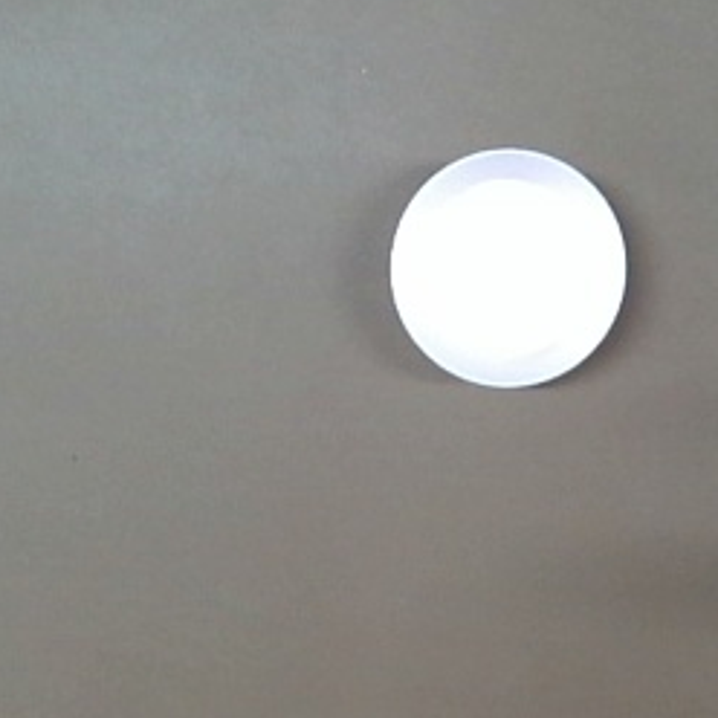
Measured across, the white bowl at [508, 262] comes to 122 mm.
The picture puts the white bowl at [508, 262] at a depth of 606 mm.
